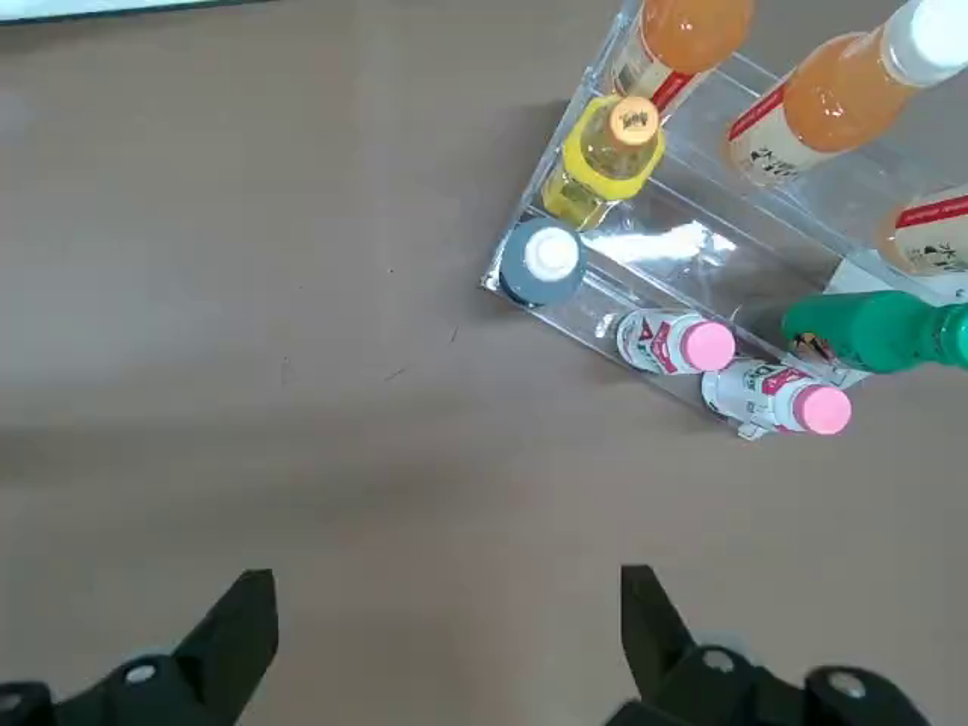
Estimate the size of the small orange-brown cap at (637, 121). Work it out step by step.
True size ≈ 2.9 cm
Edges: (608, 121), (658, 121)
Apparent size = 658 - 608 = 50 px
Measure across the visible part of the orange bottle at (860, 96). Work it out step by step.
True size ≈ 5.9 cm
Edges: (820, 46), (886, 129)
Apparent size = √((886 - 820)² + (129 - 46)²) = 106 px
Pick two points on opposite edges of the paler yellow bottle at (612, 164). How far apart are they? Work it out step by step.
True size ≈ 5.9 cm
Edges: (567, 136), (642, 184)
Apparent size = √((642 - 567)² + (184 - 136)²) = 89 px
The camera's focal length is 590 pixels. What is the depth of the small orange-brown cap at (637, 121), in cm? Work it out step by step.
Depth = focal length · true size / apparent size = 590 · 2.9 / 50 = 34.2 cm
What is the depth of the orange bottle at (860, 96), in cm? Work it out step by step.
Depth = focal length · true size / apparent size = 590 · 5.9 / 106 = 32.8 cm
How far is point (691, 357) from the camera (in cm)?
45.9
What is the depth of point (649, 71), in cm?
36.8
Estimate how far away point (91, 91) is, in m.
0.634
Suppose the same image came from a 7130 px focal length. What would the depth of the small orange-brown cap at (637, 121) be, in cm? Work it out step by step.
Depth = focal length · true size / apparent size = 7130 · 2.9 / 50 = 413.5 cm
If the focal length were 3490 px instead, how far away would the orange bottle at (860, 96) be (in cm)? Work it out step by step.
Depth = focal length · true size / apparent size = 3490 · 5.9 / 106 = 194.3 cm
